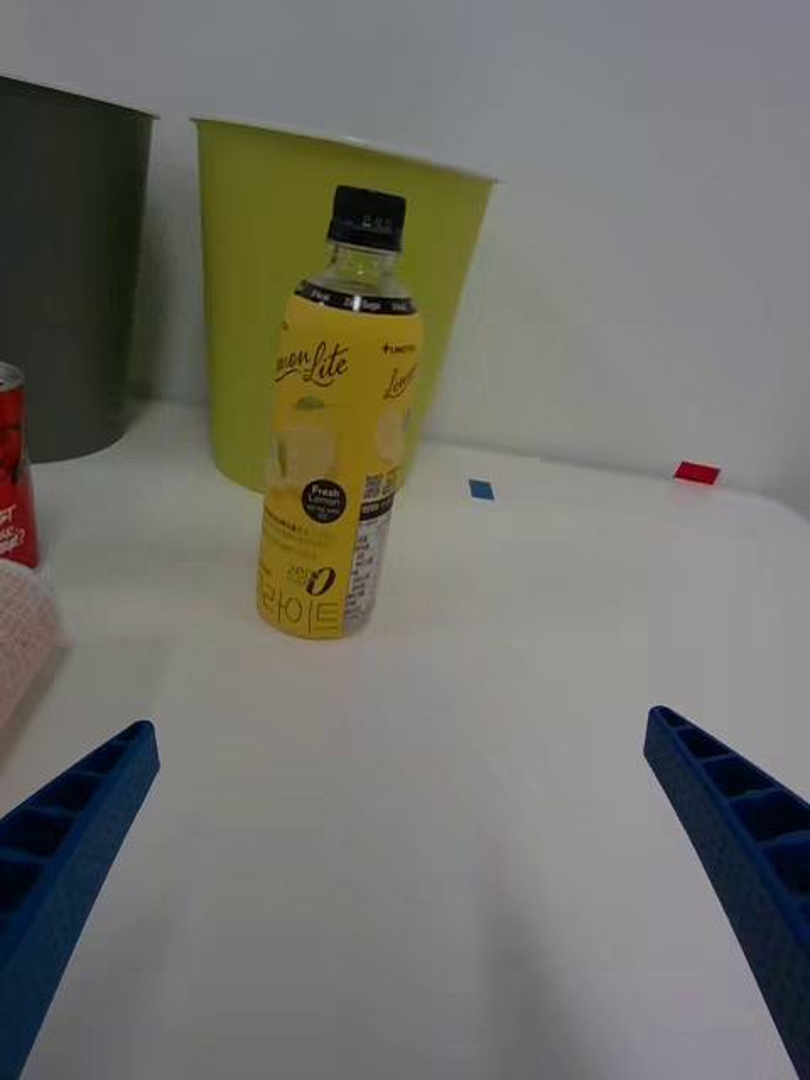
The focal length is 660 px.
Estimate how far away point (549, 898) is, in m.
0.234
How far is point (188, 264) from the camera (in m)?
0.551
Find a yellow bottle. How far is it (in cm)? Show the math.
Location: (338, 458)
Edges: (307, 639), (371, 191)
Size in the image = √((371 - 307)² + (639 - 191)²) = 453 px
Actual size ≈ 20.5 cm
Depth = focal length × actual size / size in the image = 660 × 20.5 / 453 = 29.9 cm
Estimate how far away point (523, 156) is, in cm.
52.0
